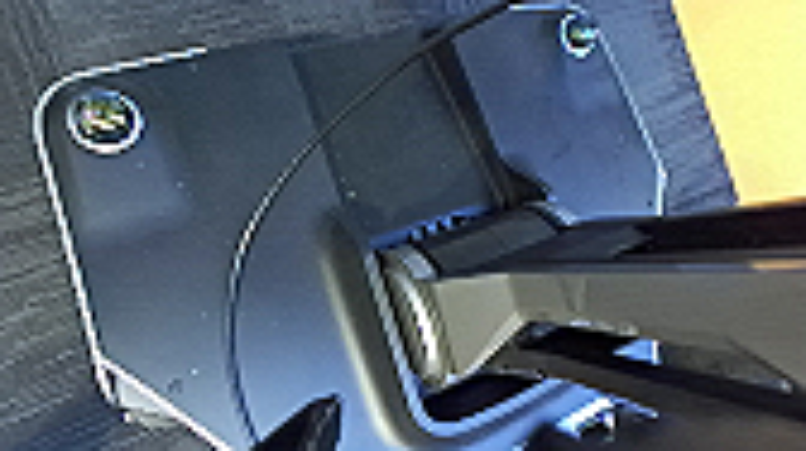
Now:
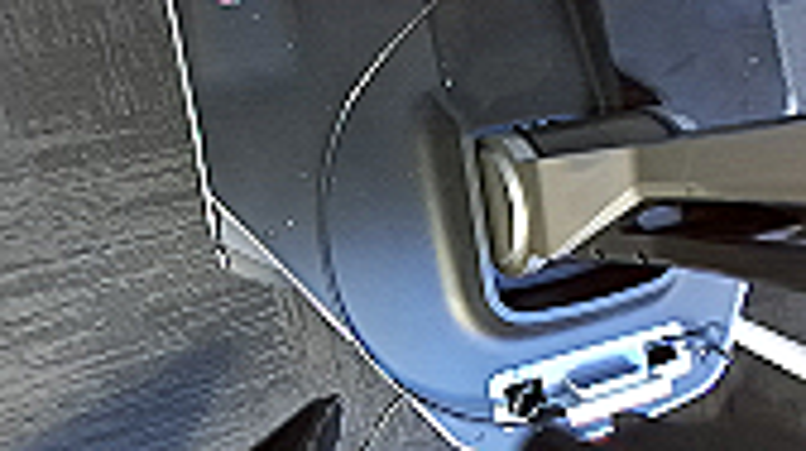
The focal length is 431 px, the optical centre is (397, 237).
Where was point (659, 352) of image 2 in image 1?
[595, 430]
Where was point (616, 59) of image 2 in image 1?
[503, 157]
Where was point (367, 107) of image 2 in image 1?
[267, 235]
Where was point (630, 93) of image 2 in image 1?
[520, 185]
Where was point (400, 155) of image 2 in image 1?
[307, 279]
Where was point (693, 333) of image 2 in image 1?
[621, 406]
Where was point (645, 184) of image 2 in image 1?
[526, 309]
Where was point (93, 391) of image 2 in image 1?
out of view
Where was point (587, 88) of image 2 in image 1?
[482, 183]
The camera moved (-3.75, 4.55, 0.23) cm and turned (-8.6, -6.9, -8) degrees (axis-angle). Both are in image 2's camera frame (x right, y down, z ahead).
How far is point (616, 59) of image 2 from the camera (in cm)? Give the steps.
Same point in image 1: (503, 157)
Lens distortion: small
Without the rotation = (503, 157) rotated by (8.6, 6.9, 8) degrees = (581, 104)
Disparity in y = 104 − 59 = 45 px
Pixels from centre = 104 − 237 = -133 px
Depth = (focal length × move down − pixels from centre × move ahead) / disparity = (431 × 4.55 − (-133) × 0.23) / 45 = (1961.05 − (-30.59)) / 45 = 1991.64 / 45 = 44.3 cm
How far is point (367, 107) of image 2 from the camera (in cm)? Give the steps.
Same point in image 1: (267, 235)
Lens distortion: small
Without the rotation = (267, 235) rotated by (8.6, 6.9, 8) degrees = (326, 157)
Disparity in y = 157 − 107 = 50 px
Pixels from centre = 157 − 237 = -80 px
Depth = (focal length × move down − pixels from centre × move ahead) / disparity = (431 × 4.55 − (-80) × 0.23) / 50 = (1961.05 − (-18.4)) / 50 = 1979.45 / 50 = 39.6 cm
